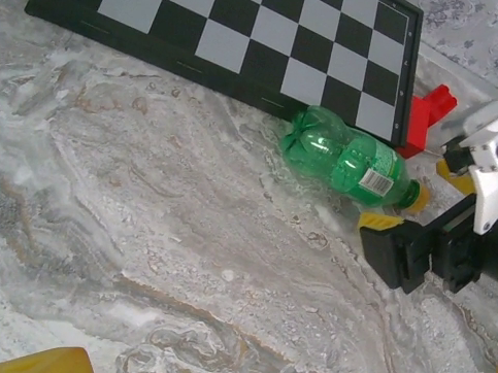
How wide should I open the fingers to get around the green bottle at pixel x=326, y=149?
=> 2.2 in
What distance is the checkerboard at pixel x=285, y=40 from the camera at?
=> 14.9 in
Quick one: depth of the green bottle at pixel x=326, y=149?
=> 13.6 in
